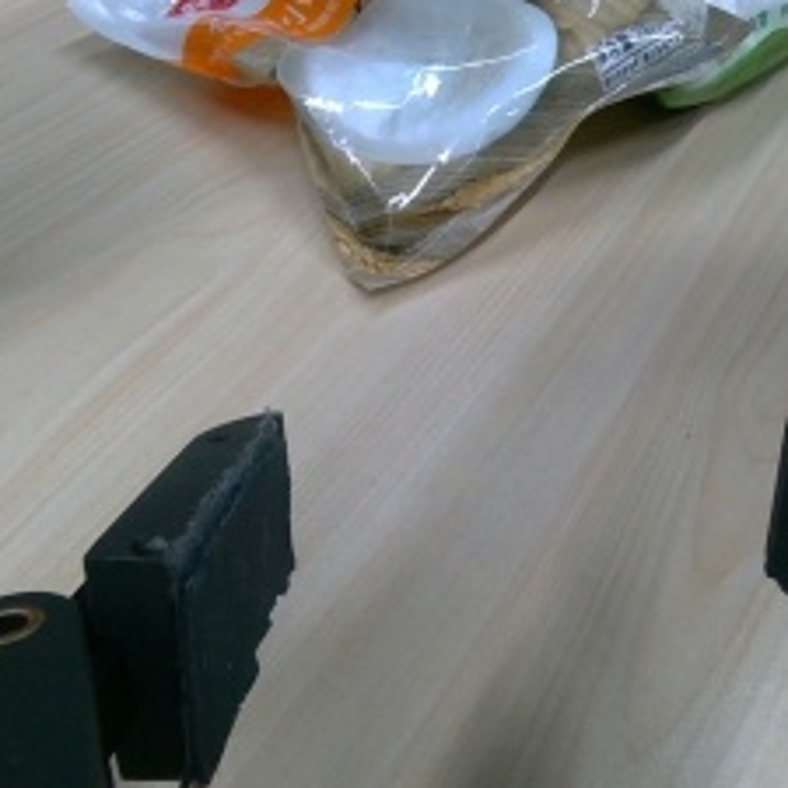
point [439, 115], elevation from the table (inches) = 1.2
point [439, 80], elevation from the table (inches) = 1.4
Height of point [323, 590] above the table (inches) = 0.0
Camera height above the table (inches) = 6.2
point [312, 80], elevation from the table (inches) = 1.3
